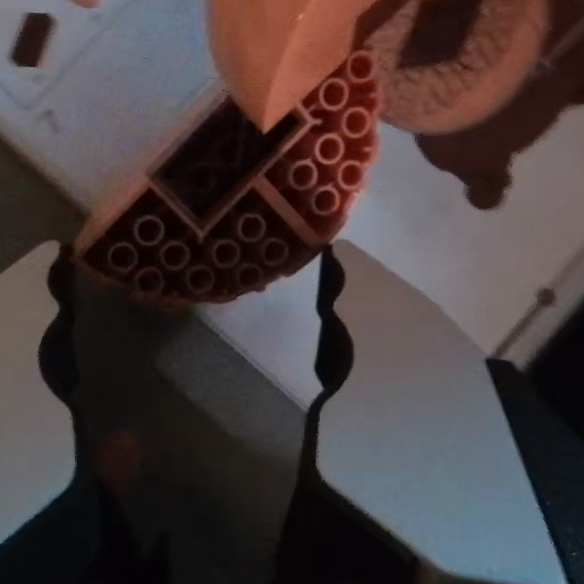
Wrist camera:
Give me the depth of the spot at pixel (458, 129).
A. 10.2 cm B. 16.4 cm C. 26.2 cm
B
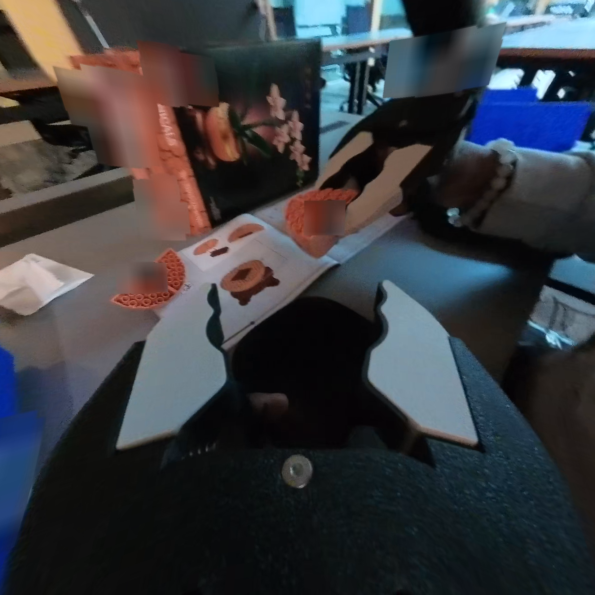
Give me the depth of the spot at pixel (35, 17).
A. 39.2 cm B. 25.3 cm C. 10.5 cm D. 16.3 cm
B
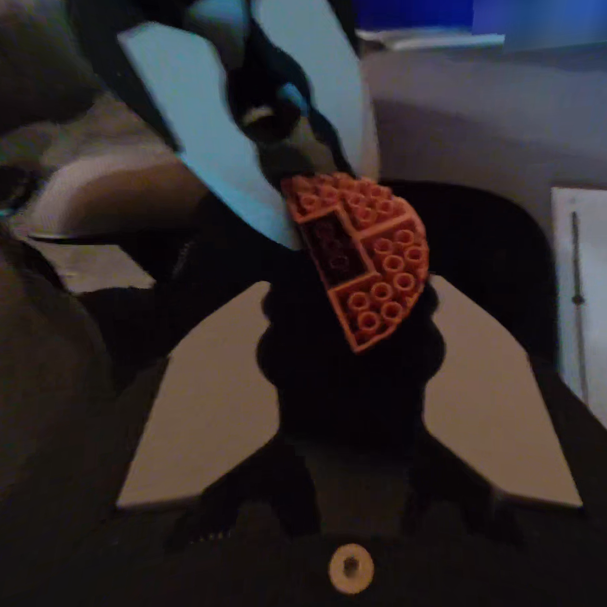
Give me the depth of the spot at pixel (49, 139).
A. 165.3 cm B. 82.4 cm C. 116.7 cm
A
